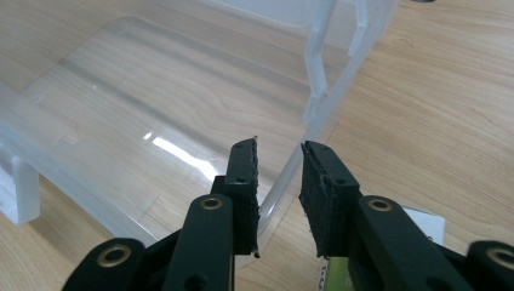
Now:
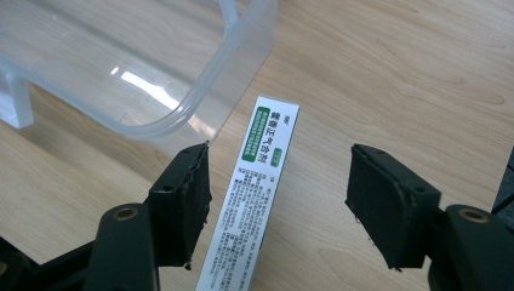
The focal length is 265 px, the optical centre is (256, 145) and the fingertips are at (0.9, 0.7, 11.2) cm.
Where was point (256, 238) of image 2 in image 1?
out of view
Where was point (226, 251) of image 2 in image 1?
out of view
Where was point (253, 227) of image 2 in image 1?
out of view
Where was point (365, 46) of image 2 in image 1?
[457, 117]
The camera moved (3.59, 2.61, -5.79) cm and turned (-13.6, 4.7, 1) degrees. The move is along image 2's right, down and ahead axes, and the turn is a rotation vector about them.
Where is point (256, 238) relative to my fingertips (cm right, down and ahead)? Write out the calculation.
In image 1: out of view, so can't triangulate
Depth by eye ≈ 14.6 cm
Right of the camera = (x - centre x) × depth / focal length = (256 - 256) × 14.6 / 265 = 0.0 cm
Down from the camera = (y - centre y) × depth / focal length = (238 - 145) × 14.6 / 265 = 5.1 cm
From the fingertips = (right, down, depth) - fingertips = (0.0, 5.1, 14.6) - (0.9, 0.7, 11.2) = (-0.9, 4.4, 3.4) cm
Between the fingers? no
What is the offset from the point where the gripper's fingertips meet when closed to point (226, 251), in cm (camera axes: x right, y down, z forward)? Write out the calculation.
In image 1: out of view, so can't triangulate
Depth by eye ≈ 14.4 cm
Right of the camera = (x - centre x) × depth / focal length = (226 - 256) × 14.4 / 265 = -1.6 cm
Down from the camera = (y - centre y) × depth / focal length = (251 - 145) × 14.4 / 265 = 5.8 cm
From the fingertips = (right, down, depth) - fingertips = (-1.6, 5.8, 14.4) - (0.9, 0.7, 11.2) = (-2.5, 5.1, 3.2) cm
Between the fingers? no
